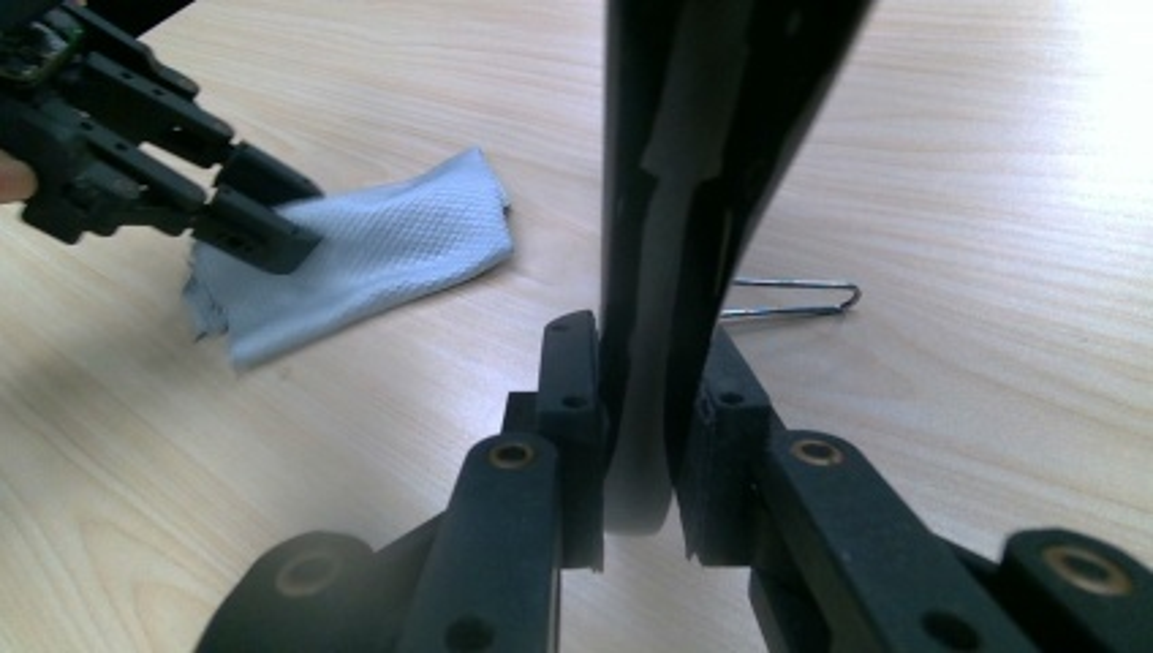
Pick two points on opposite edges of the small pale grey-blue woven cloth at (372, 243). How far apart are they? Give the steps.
Real span ≈ 14.5 cm
Endpoints: (193, 316), (504, 191)
Span in pixels = √((504 - 193)² + (316 - 191)²) = 335 px
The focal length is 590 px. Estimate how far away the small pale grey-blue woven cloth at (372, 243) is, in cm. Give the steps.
Depth = focal length · real span / span in pixels = 590 · 14.5 / 335 = 25.5 cm
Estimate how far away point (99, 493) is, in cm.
21.5
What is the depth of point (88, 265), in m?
0.302
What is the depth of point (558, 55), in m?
0.330
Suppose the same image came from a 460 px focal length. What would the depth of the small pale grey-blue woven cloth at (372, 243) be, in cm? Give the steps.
Depth = focal length · real span / span in pixels = 460 · 14.5 / 335 = 19.9 cm
